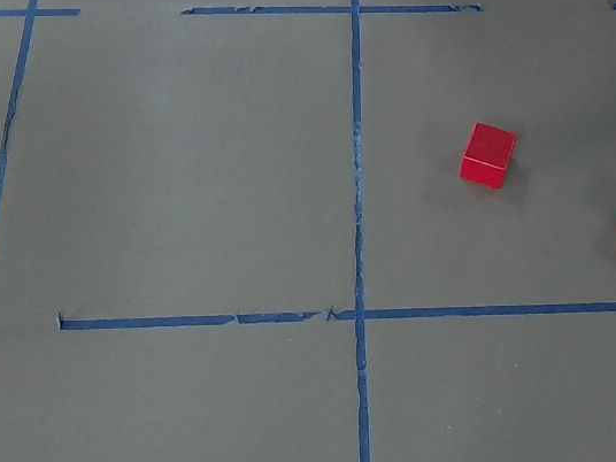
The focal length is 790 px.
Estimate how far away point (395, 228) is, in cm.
87.8
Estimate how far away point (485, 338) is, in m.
0.830
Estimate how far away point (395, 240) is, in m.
0.875
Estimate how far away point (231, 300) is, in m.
0.838
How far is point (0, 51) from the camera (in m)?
0.954
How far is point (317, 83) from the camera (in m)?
0.955
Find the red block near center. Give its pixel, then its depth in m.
(487, 156), 0.863 m
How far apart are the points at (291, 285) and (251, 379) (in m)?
0.106
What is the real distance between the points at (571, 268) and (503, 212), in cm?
9.7
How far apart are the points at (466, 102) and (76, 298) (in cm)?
48.5
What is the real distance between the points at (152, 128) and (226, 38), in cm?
14.8
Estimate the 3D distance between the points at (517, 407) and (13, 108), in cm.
66.3
